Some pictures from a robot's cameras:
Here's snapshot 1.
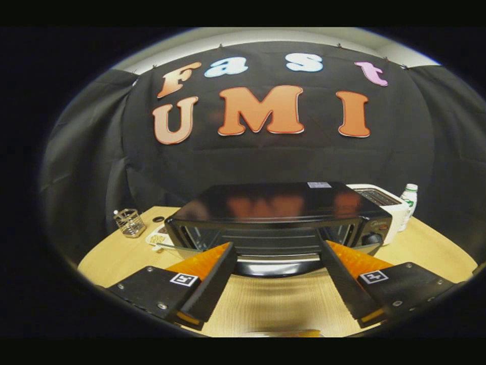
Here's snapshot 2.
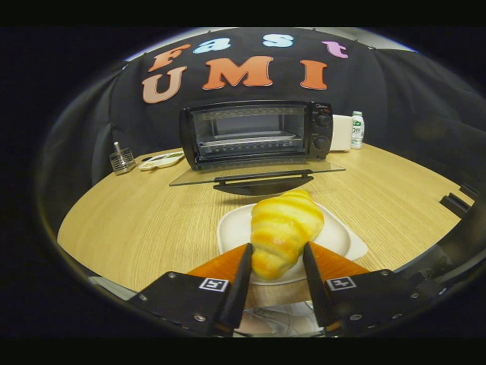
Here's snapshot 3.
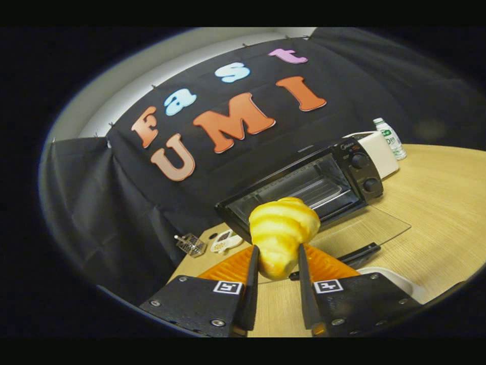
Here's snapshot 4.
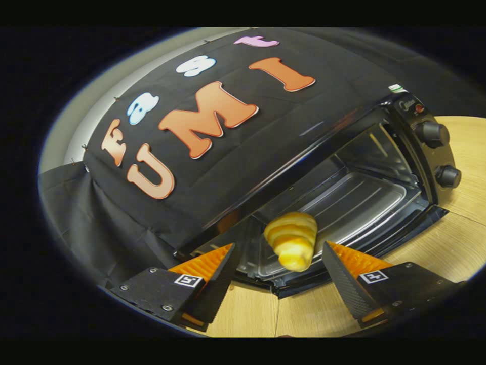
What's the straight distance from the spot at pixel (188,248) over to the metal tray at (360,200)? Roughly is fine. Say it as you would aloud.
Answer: two hundred fifty-one millimetres
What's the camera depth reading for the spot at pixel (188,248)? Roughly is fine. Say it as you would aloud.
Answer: one hundred eighty millimetres
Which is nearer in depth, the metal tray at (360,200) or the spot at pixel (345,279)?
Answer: the spot at pixel (345,279)
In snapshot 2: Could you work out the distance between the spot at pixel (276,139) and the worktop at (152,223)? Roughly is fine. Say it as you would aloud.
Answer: three hundred sixty-four millimetres
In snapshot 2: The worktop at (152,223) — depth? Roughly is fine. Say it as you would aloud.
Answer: two hundred thirty-seven millimetres
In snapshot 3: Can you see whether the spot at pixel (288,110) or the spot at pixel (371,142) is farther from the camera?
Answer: the spot at pixel (288,110)
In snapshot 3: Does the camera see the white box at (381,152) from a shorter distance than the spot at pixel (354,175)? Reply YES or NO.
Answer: NO
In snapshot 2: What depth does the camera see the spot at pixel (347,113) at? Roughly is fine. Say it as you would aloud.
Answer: eight hundred eleven millimetres
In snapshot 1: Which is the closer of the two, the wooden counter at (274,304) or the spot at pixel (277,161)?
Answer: the wooden counter at (274,304)
